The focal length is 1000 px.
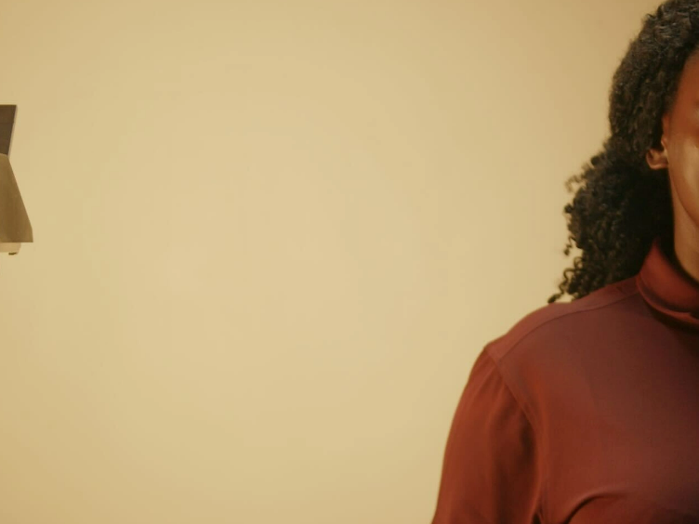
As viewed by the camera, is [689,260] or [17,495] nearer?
[689,260]

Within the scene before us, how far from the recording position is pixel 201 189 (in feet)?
5.02

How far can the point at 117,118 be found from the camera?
1.52 m

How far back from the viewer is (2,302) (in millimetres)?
1528

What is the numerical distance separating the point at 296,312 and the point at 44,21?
57cm

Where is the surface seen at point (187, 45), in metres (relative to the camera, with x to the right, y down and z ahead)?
(-0.24, -0.33, 1.53)

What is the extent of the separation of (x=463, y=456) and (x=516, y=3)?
30.8 inches

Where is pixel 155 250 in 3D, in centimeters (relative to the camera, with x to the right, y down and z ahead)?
(-29, -2, 153)

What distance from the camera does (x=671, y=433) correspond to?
38.3 inches

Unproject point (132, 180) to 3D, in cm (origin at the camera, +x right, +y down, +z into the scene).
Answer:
(-33, -12, 153)

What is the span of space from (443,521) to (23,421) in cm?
75

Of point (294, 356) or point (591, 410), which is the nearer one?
point (591, 410)

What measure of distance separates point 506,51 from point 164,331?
67 centimetres

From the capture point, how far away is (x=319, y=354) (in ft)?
5.05

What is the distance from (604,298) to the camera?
111 cm

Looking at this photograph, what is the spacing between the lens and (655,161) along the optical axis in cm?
109

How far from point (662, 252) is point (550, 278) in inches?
18.2

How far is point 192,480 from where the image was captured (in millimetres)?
1537

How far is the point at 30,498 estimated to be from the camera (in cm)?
153

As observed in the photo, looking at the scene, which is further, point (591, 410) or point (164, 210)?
point (164, 210)

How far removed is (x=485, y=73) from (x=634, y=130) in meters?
0.46
